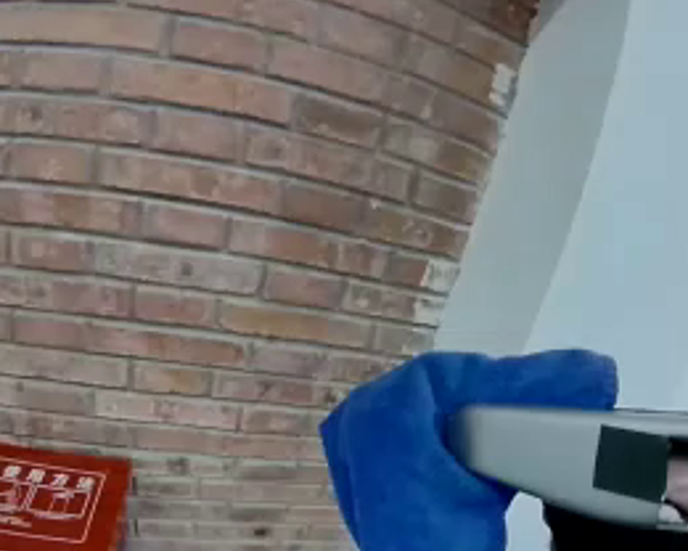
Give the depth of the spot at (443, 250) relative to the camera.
0.631m.
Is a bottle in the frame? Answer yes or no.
No.
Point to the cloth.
(414, 467)
